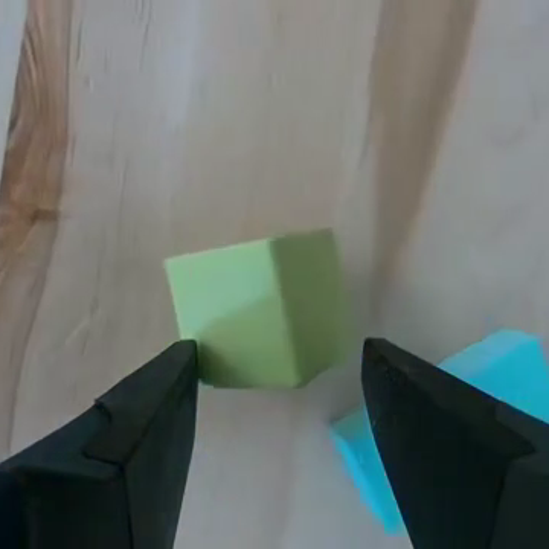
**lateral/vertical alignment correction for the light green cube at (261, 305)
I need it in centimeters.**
Roughly 0.6 cm to the left and 1.5 cm up.

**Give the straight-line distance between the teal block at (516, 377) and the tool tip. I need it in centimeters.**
Something like 6.9 cm.

